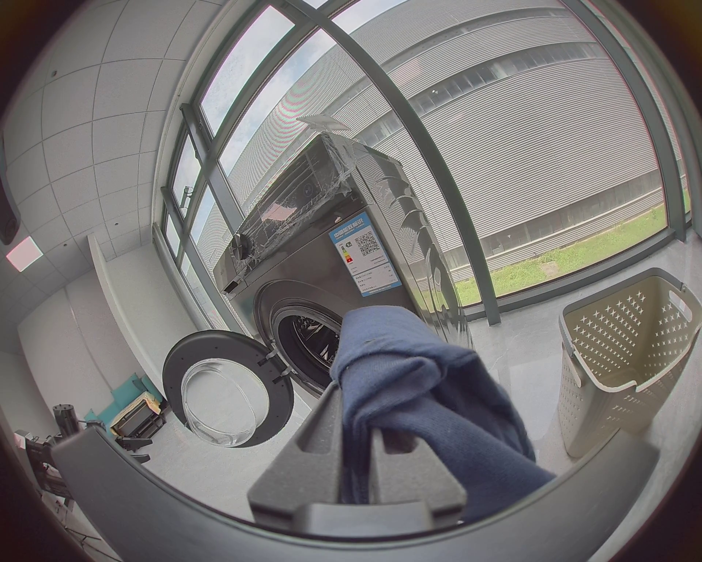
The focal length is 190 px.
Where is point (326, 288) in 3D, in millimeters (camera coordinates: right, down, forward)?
(-42, 13, 319)

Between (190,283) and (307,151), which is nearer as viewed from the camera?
(307,151)

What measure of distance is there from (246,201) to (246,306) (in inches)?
52.16

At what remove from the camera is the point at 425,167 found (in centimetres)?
73.9

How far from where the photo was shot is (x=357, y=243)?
0.833 feet

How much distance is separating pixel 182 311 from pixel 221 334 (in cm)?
350.7

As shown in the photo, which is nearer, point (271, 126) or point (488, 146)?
point (488, 146)

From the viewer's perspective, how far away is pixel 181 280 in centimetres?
277.4

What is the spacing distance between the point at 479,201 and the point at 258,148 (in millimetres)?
1488

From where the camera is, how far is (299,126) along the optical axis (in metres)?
0.960

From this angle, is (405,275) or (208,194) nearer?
(405,275)

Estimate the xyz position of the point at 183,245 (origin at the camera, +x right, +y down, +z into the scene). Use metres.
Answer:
(-2.453, -0.521, 2.185)

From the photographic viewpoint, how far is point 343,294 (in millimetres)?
306

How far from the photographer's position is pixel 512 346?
639 mm

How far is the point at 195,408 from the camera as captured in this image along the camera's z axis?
1.445 ft

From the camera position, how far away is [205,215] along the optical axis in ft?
5.939

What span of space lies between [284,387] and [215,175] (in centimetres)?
184.1

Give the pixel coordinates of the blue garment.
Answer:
[430,394]
